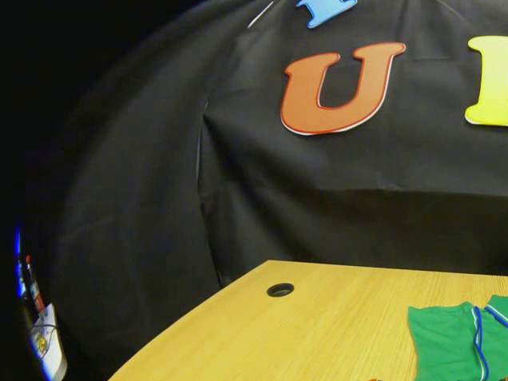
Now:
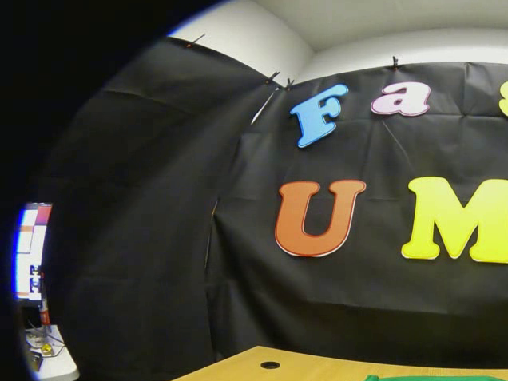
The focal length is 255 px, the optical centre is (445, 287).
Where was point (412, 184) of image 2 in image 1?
[473, 42]
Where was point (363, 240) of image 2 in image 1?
[406, 106]
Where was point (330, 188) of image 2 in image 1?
[354, 55]
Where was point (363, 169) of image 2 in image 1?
[400, 31]
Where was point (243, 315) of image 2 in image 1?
[248, 222]
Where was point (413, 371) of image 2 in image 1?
[488, 280]
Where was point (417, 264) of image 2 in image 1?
[489, 133]
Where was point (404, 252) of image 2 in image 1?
[470, 117]
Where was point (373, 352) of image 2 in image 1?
[427, 255]
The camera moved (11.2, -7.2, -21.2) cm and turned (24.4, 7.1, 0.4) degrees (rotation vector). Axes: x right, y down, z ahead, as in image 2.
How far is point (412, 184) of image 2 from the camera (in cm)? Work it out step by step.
Match in image 1: (473, 42)
Lens distortion: too large to triangulate
Depth ≈ 72.5 cm
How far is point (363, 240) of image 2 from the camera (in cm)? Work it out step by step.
Match in image 1: (406, 106)
Lens distortion: too large to triangulate
Depth ≈ 72.0 cm
